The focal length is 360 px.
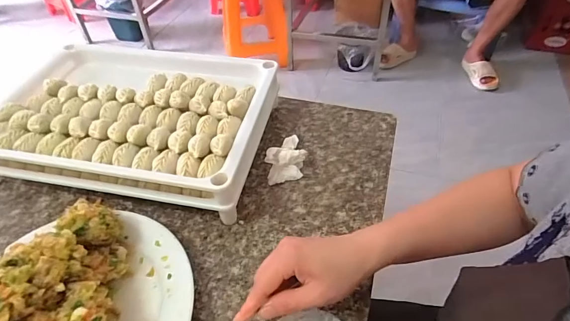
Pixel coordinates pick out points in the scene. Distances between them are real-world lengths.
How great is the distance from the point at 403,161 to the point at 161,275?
124.9 cm

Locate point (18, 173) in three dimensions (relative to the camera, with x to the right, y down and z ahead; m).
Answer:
(-0.347, 0.017, 0.472)

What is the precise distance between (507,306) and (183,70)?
53.7 cm

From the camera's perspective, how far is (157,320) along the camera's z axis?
36.7 cm

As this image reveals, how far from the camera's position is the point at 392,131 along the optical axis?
22.34 inches

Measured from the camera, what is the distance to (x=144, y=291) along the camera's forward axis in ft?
1.284

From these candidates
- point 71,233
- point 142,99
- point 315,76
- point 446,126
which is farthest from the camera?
point 315,76

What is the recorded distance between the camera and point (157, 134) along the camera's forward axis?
1.483 ft

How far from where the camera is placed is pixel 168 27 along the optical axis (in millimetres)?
2284

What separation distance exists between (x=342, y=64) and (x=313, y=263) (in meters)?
1.766

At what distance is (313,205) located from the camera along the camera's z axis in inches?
18.68

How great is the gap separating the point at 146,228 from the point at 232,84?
0.277 m

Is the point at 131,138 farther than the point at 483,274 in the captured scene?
Yes

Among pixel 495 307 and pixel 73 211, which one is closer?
pixel 495 307

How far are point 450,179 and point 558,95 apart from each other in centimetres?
81.3

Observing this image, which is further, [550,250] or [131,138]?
[131,138]

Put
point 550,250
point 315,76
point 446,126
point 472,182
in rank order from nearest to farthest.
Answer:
point 550,250, point 472,182, point 446,126, point 315,76

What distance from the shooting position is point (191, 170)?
426 mm

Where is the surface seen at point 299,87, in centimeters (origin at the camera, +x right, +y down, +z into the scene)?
(7.7, -38.4, 190.6)

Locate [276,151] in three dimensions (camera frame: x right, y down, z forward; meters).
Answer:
(-0.012, -0.013, 0.497)

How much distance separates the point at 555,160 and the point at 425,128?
140.3 cm

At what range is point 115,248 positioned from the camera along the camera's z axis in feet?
1.318

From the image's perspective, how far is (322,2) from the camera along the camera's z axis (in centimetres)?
230.4
